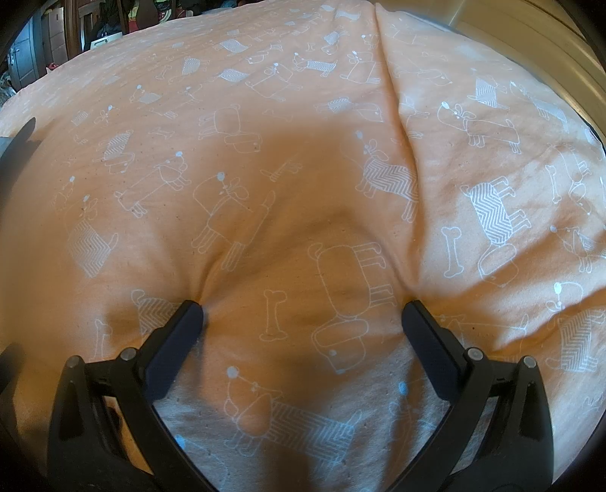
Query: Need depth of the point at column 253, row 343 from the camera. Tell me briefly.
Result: 104 mm, roughly.
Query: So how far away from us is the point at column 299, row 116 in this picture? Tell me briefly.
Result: Close to 155 mm.
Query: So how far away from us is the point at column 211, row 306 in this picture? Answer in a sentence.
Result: The depth is 111 mm.
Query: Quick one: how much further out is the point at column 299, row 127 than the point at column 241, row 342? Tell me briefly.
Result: Just about 48 mm.
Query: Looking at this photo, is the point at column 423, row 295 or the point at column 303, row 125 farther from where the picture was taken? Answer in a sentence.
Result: The point at column 303, row 125 sits farther back.
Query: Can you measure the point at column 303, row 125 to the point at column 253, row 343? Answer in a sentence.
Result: They're about 143 mm apart.
